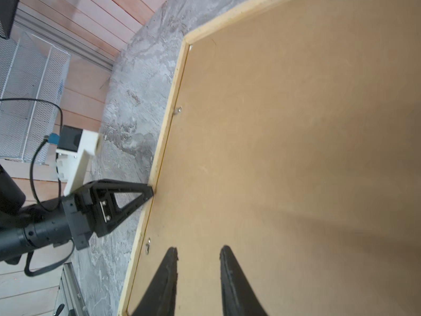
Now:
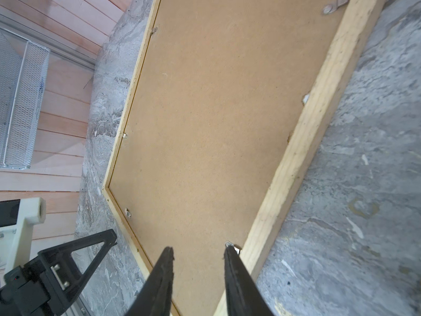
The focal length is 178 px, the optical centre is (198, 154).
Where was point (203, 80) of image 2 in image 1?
[198, 136]
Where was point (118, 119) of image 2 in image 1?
[125, 133]
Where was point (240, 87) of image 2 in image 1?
[225, 160]
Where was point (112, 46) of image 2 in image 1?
[129, 56]
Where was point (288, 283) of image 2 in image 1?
out of view
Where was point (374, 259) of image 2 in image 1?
out of view
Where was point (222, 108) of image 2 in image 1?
[208, 172]
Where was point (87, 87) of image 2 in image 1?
[103, 86]
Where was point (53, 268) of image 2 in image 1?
moved
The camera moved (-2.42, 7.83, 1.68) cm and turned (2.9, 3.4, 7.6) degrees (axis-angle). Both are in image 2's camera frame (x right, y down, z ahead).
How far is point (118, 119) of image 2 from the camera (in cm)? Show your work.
In image 1: (125, 133)
Lens distortion: small
With the camera's turn undone = (125, 133) rotated by (-2.9, -3.4, -7.6) degrees = (111, 152)
Shift in y = 152 - 119 = 33 px
Pixels from centre = 152 - 154 = -2 px
Depth = (focal length × move down - pixels from centre × move ahead) / shift = (178 × 7.83 - (-2) × 1.68) / 33 = (1393.74 - (-3.36)) / 33 = 1397.1 / 33 = 42.3 cm
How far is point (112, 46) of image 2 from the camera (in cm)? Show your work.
In image 1: (129, 56)
Lens distortion: small, but non-square pixels can throw off triangulation
Depth by eye ≈ 53.0 cm
